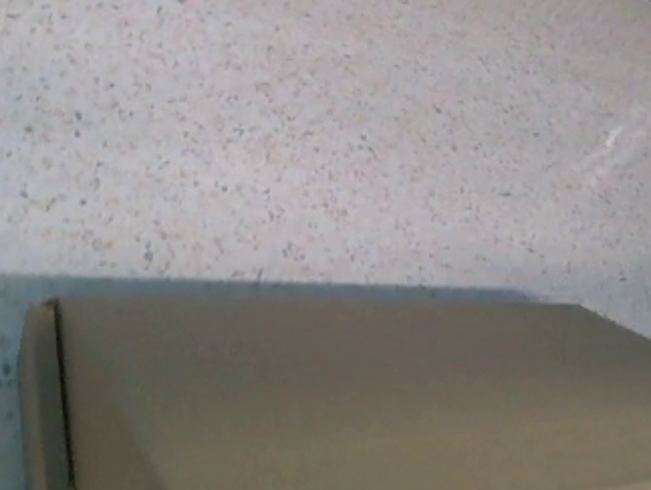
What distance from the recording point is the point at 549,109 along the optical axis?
1.996ft

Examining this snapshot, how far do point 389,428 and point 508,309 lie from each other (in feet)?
0.608

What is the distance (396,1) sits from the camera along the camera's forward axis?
591 millimetres

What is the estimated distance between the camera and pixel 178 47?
46.1 centimetres

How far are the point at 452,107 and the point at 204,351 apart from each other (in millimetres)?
339

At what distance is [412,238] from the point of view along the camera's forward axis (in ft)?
1.513

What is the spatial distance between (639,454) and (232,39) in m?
0.346

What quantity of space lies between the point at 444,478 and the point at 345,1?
0.426 metres

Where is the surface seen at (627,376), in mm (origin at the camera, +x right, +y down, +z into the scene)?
(126, 55, 316)

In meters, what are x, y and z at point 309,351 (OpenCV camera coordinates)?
(-0.006, 0.039, 0.284)

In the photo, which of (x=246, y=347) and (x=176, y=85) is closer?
(x=246, y=347)

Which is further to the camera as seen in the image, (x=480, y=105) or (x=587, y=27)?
(x=587, y=27)

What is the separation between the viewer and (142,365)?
0.796 ft

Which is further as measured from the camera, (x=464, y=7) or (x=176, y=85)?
(x=464, y=7)

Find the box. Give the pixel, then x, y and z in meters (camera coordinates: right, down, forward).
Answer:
[416,468], at (0.024, 0.060, 0.205)

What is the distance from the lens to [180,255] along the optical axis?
38.4 centimetres

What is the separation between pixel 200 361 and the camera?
9.99 inches

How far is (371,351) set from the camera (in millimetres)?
296
